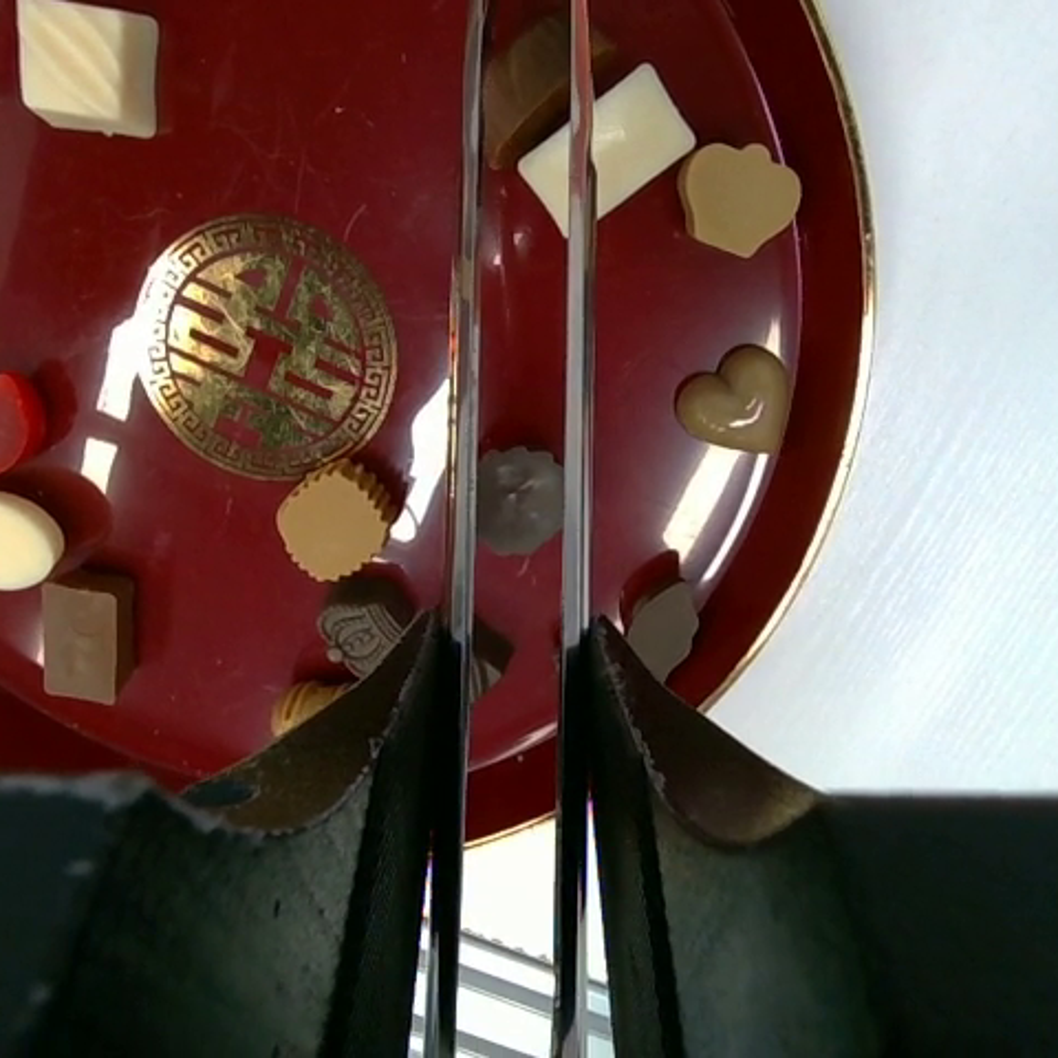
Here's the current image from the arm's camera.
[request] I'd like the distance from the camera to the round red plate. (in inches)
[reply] 8.6 in
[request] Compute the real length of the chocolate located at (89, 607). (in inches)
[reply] 1.5 in
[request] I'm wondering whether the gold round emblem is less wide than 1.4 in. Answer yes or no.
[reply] no
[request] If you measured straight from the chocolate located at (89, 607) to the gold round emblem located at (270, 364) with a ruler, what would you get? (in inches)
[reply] 3.4 in
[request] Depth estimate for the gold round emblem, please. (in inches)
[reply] 9.0 in
